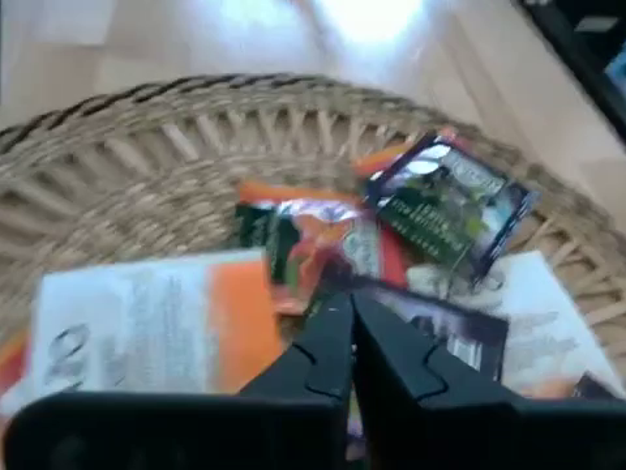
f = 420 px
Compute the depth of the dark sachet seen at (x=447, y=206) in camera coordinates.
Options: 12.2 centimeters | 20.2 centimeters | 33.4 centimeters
20.2 centimeters
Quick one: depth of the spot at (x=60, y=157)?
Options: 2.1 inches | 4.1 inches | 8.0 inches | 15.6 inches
8.0 inches
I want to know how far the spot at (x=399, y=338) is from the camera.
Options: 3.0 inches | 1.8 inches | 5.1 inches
3.0 inches
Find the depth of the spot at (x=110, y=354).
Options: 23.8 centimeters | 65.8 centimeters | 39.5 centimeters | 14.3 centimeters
14.3 centimeters
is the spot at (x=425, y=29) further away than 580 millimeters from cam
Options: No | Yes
No
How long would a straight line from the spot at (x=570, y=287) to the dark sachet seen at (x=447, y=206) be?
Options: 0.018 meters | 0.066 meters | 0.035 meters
0.066 meters
